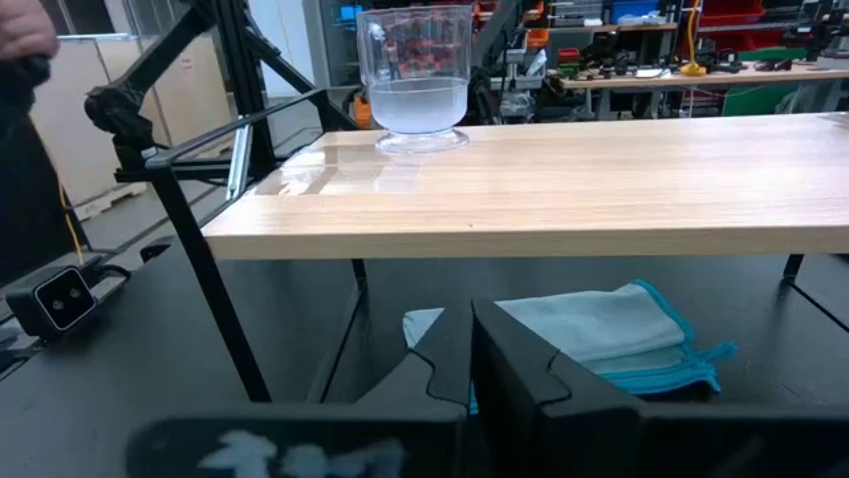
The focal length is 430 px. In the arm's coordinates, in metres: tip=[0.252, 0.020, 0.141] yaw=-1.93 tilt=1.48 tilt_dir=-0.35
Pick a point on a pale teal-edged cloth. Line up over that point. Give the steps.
Pale teal-edged cloth: at (620, 331)
Spot straight below the gripper: below the picture
Error right in the picture ~ 0.127 m
Error up in the picture ~ 0.171 m
Picture right, in the arm's axes = (cos(yaw), sin(yaw)) = (cos(-1.93), sin(-1.93)) = (-0.352, -0.936)
Picture up, in the arm's axes = (-sin(yaw), cos(yaw)) = (0.936, -0.352)
Move = error right * picture right + error up * picture up = 0.127 * (-0.352, -0.936) + 0.171 * (0.936, -0.352) = (0.115, -0.179) m
Goal = tip + move = (0.252, 0.020) + (0.115, -0.179) = (0.367, -0.159) m
Length of the move = sqrt(0.115**2 + (-0.179)**2) = 0.213 m
Lined up before the move (within 0.02 m)? 0.213 >= 0.02, so no
